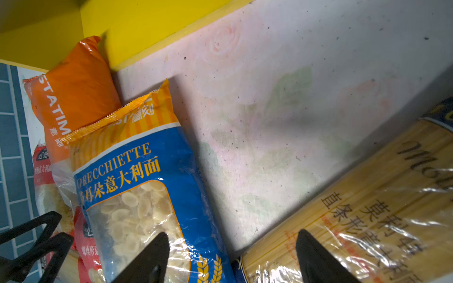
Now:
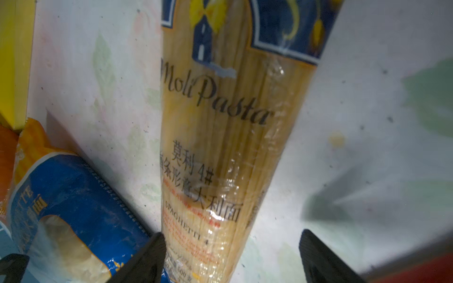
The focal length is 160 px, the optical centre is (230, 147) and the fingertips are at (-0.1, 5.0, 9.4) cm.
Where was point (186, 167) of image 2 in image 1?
[382, 227]
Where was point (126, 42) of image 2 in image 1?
[336, 89]
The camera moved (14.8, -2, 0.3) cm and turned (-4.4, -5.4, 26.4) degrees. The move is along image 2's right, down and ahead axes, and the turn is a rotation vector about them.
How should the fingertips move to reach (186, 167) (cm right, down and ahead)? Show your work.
In image 1: (382, 227)
Lens distortion: small
With the camera's turn undone = (382, 227) rotated by (4.4, 5.4, -26.4) degrees = (430, 135)
Parallax in x = 430 - 186 = 244 px
Pixels from centre = 430 - 230 = 200 px
Depth = (focal length × move right - pixels from centre × move ahead) / parallax = (160 × 14.8 - 200 × 0.3) / 244 = (2368 - 60) / 244 = 2308 / 244 = 9.5 cm
Right of the camera = (x - centre x) × depth / focal length = (186 - 230) × 9.5 / 160 = -2.6 cm
Down from the camera = (y - centre y) × depth / focal length = (167 - 147) × 9.5 / 160 = 1.2 cm
From the fingertips = (right, down, depth) - fingertips = (-2.6, 1.2, 9.5) - (-0.1, 5.0, 9.4) = (-2.5, -3.8, 0.1) cm
Is that point where the fingertips would close? no
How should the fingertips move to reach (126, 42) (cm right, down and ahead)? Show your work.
In image 1: (336, 89)
Lens distortion: small
With the camera's turn undone = (336, 89) rotated by (4.4, 5.4, -26.4) degrees = (319, 21)
Parallax in x = 319 - 126 = 193 px
Pixels from centre = 319 - 230 = 89 px
Depth = (focal length × move right - pixels from centre × move ahead) / parallax = (160 × 14.8 - 89 × 0.3) / 193 = (2368 - 26.7) / 193 = 2341.3 / 193 = 12.1 cm
Right of the camera ≈ -7.9 cm
Down from the camera ≈ -7.4 cm
From the fingertips = (right, down, depth) - fingertips = (-7.9, -7.4, 12.1) - (-0.1, 5.0, 9.4) = (-7.8, -12.4, 2.7) cm
Is that point where the fingertips would close? no
